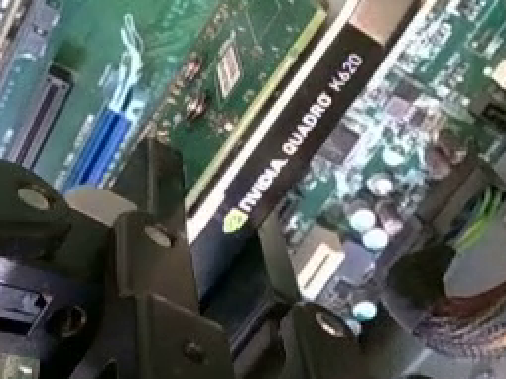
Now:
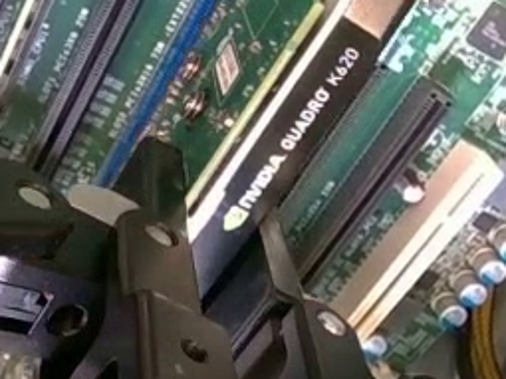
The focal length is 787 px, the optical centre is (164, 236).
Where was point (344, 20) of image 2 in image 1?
moved
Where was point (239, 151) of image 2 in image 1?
moved
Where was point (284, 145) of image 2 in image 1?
moved
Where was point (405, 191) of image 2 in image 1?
hidden
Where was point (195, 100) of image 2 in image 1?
on the gripper
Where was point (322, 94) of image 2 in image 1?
moved
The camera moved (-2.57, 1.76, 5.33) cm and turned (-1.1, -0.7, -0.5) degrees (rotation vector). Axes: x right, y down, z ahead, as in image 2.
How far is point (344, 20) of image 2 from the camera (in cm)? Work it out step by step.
In image 1: it moved, so can't triangulate
Depth by eye ≈ 12.7 cm
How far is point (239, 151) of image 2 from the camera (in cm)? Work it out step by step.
In image 1: it moved, so can't triangulate
Depth by eye ≈ 13.5 cm
